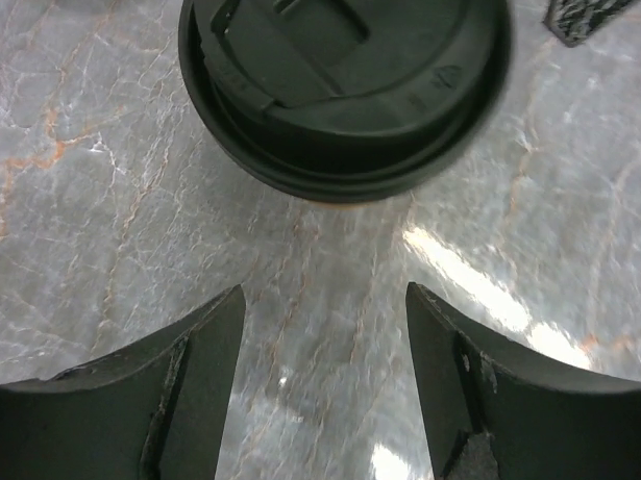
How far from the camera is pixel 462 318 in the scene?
109mm

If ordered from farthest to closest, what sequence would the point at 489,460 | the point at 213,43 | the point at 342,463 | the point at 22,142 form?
1. the point at 22,142
2. the point at 342,463
3. the point at 213,43
4. the point at 489,460

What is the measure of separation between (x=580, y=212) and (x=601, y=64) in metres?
0.077

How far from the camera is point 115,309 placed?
19.5 centimetres

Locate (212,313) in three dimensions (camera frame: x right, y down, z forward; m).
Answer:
(-0.030, 0.020, 0.113)

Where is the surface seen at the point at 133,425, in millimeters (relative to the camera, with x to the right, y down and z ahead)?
(-31, 31, 67)

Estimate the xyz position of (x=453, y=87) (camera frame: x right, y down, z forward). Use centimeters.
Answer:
(3.1, -3.5, 9.3)

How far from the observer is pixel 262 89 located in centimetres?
9.4

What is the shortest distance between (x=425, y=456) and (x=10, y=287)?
0.694 ft

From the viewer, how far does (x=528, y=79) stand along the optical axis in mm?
199

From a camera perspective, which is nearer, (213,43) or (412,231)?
(213,43)

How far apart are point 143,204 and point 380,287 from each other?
0.121 metres

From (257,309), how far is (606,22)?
0.165 meters

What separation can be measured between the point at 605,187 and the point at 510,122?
0.180 ft

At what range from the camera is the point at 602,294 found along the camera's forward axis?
18.6 centimetres

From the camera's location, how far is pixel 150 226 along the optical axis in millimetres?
199

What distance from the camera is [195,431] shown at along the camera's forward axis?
0.317 ft

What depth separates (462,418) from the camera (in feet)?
0.290

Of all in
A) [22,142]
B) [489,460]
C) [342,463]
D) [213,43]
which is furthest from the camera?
[22,142]

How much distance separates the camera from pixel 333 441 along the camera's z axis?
7.23 inches

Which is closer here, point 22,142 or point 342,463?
point 342,463

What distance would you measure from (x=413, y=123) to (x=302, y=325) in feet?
0.400

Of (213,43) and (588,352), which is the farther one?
(588,352)
